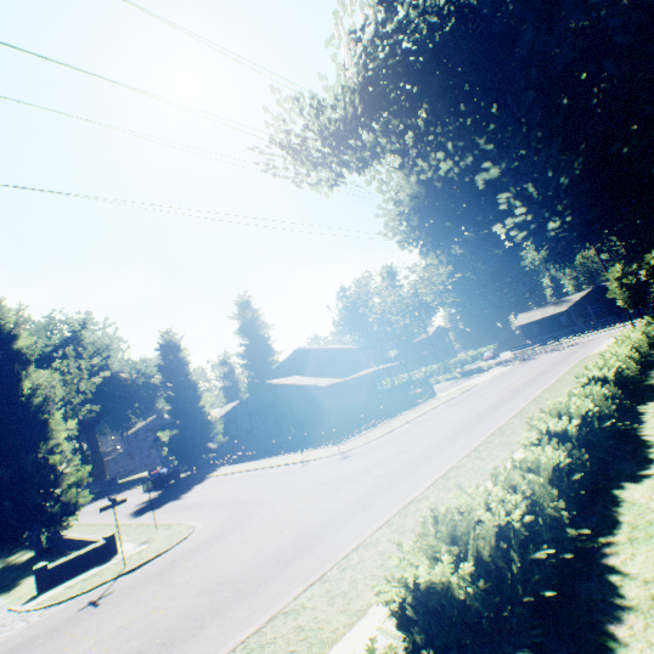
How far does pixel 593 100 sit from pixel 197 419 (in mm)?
39952

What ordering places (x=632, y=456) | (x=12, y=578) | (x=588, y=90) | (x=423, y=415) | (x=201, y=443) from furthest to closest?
(x=201, y=443) > (x=423, y=415) > (x=12, y=578) > (x=632, y=456) > (x=588, y=90)

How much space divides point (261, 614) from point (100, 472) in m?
73.6

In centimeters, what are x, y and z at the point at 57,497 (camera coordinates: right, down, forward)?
(-1639, 1031, 2319)

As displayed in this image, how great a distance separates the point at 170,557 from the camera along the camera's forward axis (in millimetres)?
14087

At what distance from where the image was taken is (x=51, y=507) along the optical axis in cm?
2266

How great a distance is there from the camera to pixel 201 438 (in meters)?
40.8

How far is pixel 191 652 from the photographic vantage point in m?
7.65

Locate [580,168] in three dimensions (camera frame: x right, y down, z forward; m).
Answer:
(6.01, -3.80, 9.46)

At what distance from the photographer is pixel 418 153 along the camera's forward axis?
12.1 metres

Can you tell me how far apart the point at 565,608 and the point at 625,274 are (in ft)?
154

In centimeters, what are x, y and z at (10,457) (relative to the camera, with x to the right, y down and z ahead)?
(-1892, 775, 2252)

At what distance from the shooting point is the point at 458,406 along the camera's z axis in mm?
28427

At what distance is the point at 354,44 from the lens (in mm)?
10484

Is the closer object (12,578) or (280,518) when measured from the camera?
(280,518)

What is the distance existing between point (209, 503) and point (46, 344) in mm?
57302

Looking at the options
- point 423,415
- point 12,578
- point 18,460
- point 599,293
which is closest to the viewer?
point 12,578

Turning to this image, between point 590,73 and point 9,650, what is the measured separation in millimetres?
19020

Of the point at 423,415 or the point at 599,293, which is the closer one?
the point at 423,415

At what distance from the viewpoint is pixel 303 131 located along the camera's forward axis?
1192 cm

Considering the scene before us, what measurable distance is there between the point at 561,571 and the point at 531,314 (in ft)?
272

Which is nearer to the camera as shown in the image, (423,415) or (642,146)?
(642,146)

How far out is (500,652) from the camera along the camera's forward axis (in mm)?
4774
